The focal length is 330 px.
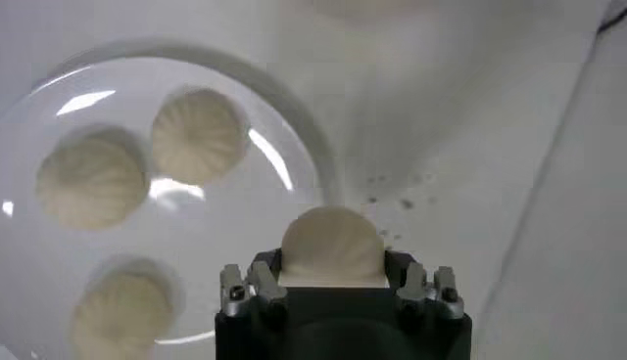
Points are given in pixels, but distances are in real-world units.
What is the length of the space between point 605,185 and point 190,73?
478 millimetres

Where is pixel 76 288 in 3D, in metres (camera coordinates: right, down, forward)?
(-0.237, 0.103, 0.317)

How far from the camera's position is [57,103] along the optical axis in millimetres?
282

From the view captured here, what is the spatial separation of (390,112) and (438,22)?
4.38 inches

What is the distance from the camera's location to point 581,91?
0.38 m

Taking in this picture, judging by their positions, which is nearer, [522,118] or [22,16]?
[22,16]

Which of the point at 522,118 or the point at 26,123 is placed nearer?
the point at 26,123

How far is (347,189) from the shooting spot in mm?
354

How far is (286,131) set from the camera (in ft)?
1.03

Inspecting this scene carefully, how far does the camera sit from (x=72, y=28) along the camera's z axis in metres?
0.30

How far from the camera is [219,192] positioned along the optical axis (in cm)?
32.9

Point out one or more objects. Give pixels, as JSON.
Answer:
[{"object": "bun", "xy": [331, 243]}]

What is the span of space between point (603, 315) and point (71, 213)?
1.925 ft

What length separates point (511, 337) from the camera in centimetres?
38.3

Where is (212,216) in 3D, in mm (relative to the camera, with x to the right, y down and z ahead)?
(-107, 34, 331)

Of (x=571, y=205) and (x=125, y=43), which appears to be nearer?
(x=125, y=43)

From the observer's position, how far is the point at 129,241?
32.1 centimetres

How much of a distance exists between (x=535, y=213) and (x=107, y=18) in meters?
0.50
